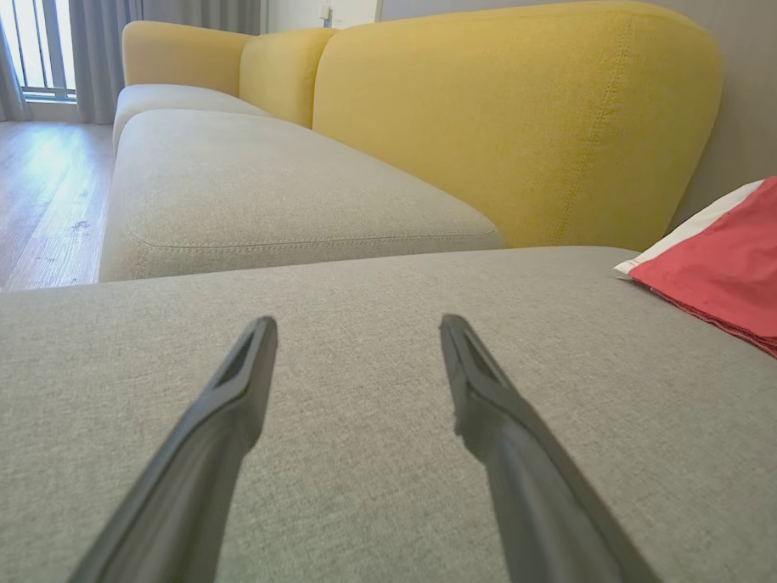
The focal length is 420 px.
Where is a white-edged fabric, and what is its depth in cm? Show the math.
Pixel: (719, 207)
Edge pixels: (617, 276), (764, 180)
Apparent span = √((764 − 617)² + (276 − 180)²) = 176 px
Physical span ≈ 15.2 cm
Depth = focal length × physical span ÷ apparent span = 420 × 15.2 ÷ 176 = 36.3 cm
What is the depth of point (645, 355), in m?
0.25
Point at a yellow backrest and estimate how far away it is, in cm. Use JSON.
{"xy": [538, 105], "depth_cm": 62.9}
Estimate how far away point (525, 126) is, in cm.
65.3
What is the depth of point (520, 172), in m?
0.67
